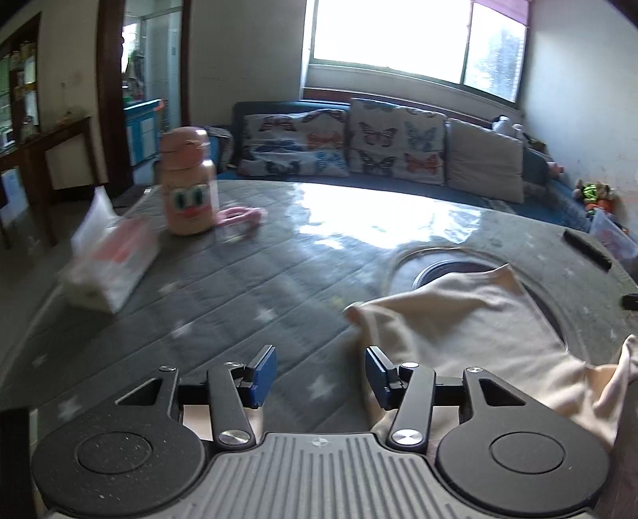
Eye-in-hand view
[INFO] camera range to the grey worktop at [247, 279]: 342mm.
[INFO] measured depth of the surface at [402, 118]: 1526mm.
[INFO] camera depth of the surface at [115, 313]: 276mm.
